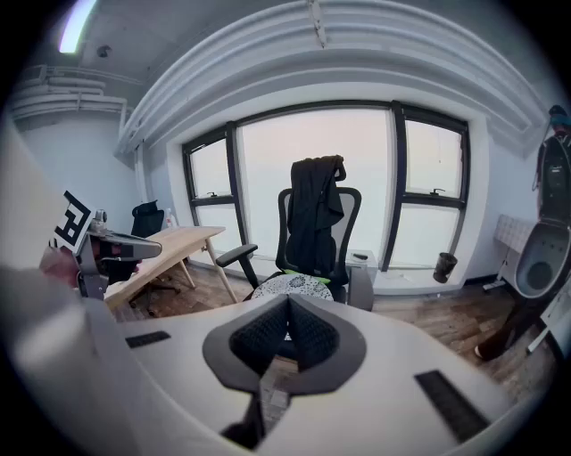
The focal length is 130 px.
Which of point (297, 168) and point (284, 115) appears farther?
point (284, 115)

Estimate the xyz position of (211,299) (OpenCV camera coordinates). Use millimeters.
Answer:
(-801, 723, 1184)

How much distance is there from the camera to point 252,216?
1.59m

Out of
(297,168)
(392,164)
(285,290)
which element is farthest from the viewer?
(392,164)

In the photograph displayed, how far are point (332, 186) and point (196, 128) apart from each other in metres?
1.60

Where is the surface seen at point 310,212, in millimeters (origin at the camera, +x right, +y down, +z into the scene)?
(122, -99, 769)

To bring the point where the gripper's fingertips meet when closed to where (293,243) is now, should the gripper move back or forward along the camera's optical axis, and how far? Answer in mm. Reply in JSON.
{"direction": "forward", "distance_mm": 716}

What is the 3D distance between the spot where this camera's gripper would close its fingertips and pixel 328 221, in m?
0.67

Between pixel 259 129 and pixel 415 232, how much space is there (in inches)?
75.98

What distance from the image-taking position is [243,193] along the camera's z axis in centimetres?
149.2

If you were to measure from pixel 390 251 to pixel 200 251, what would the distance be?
8.472ft

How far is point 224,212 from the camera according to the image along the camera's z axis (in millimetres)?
1660

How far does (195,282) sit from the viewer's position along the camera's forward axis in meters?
1.42

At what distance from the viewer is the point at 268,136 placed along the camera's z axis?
1.21 meters

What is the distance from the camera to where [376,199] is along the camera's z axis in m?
1.13

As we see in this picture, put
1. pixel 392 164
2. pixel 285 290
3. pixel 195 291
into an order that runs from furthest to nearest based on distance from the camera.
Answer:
1. pixel 195 291
2. pixel 392 164
3. pixel 285 290

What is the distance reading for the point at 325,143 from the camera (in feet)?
3.58

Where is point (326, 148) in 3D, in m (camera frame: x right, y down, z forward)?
(0.347, -0.744, 1.101)

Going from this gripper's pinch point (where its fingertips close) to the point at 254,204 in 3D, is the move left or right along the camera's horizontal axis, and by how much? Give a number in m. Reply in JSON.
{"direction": "left", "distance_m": 0.389}

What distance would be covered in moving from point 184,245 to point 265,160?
3.584 ft

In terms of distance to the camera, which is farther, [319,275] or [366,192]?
[366,192]

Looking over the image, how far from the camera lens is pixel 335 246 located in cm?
72.6

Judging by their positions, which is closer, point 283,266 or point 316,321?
point 316,321

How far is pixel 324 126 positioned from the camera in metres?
1.04

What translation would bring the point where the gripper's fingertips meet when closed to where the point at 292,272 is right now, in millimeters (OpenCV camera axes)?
(28, 225, 749)

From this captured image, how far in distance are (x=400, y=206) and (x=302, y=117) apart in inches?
47.97

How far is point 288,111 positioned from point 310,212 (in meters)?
1.05
